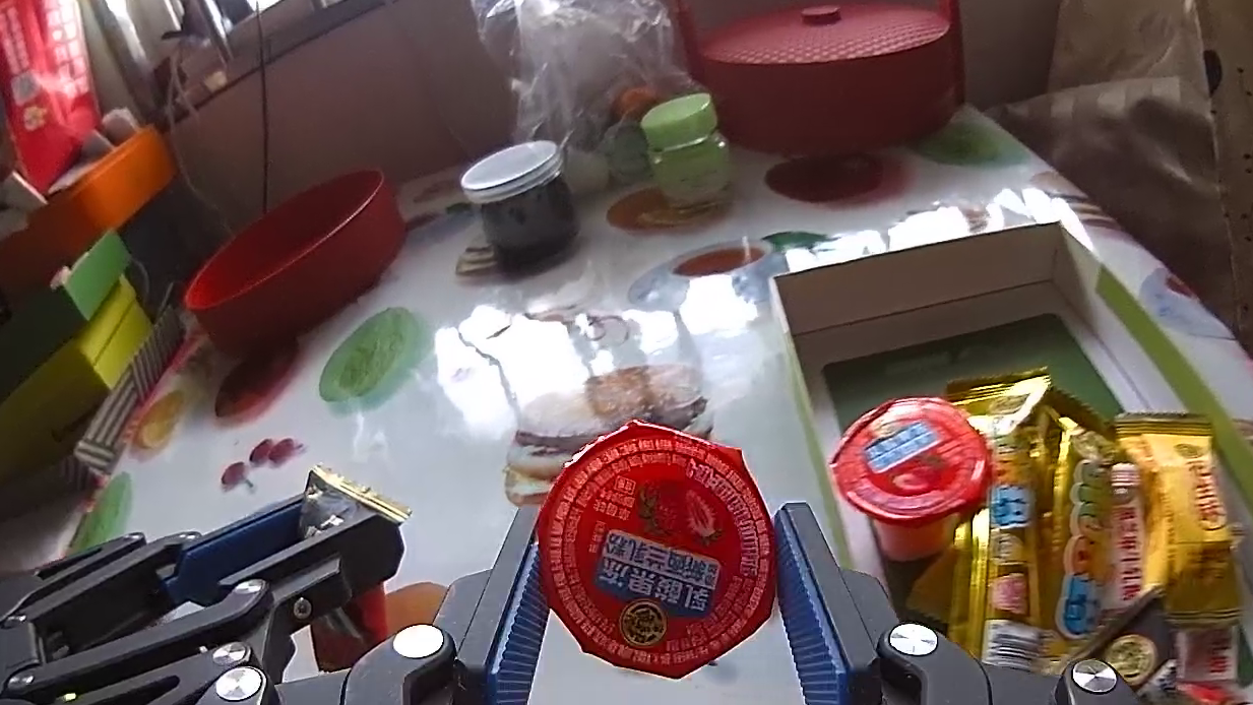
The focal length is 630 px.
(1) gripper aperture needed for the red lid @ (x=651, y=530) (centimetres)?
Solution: 4.2cm.
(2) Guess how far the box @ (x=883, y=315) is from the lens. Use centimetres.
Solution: 27.6cm.
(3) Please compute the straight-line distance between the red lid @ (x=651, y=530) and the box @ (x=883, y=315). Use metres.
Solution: 0.207m.
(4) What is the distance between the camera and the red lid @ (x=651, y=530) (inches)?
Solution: 4.1in.
